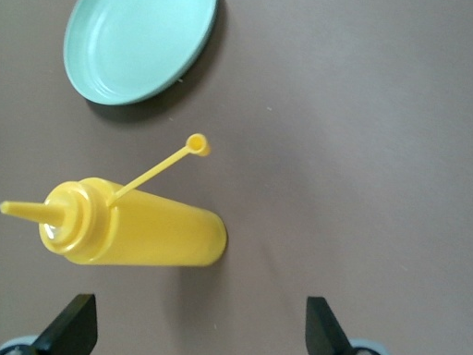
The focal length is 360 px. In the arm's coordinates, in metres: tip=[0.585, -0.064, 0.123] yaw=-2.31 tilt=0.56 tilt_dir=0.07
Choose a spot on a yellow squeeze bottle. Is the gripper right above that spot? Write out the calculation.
Yellow squeeze bottle: pixel (98, 221)
Where the gripper would land: (280, 289)
Gap right in the picture ≈ -0.051 m
Gap up in the picture ≈ 0.040 m
Picture right, in the arm's axes = (cos(yaw), sin(yaw)) = (cos(-2.31), sin(-2.31)) = (-0.674, -0.739)
Picture up, in the arm's axes = (-sin(yaw), cos(yaw)) = (0.739, -0.674)
Move = gap right × picture right + gap up × picture up = -0.051 × (-0.674, -0.739) + 0.040 × (0.739, -0.674) = (0.064, 0.011) m
New position = tip + move = (0.585, -0.064) + (0.064, 0.011) = (0.649, -0.053) m
Distance to move = √(0.064² + 0.011²) = 0.065 m
Lined up (within 0.02 m)? 0.065 ≥ 0.02, so no
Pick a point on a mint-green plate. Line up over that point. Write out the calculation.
Mint-green plate: pixel (140, 20)
Where the gripper would land: (280, 289)
Gap right in the picture ≈ -0.147 m
Gap up in the picture ≈ 0.287 m
Picture right, in the arm's axes = (cos(yaw), sin(yaw)) = (cos(-2.31), sin(-2.31)) = (-0.674, -0.739)
Picture up, in the arm's axes = (-sin(yaw), cos(yaw)) = (0.739, -0.674)
Move = gap right × picture right + gap up × picture up = -0.147 × (-0.674, -0.739) + 0.287 × (0.739, -0.674) = (0.311, -0.085) m
New position = tip + move = (0.585, -0.064) + (0.311, -0.085) = (0.896, -0.149) m
Distance to move = √(0.311² + (-0.085)²) = 0.322 m
Lined up to begin with (within 0.02 m)? 0.322 ≥ 0.02, so no
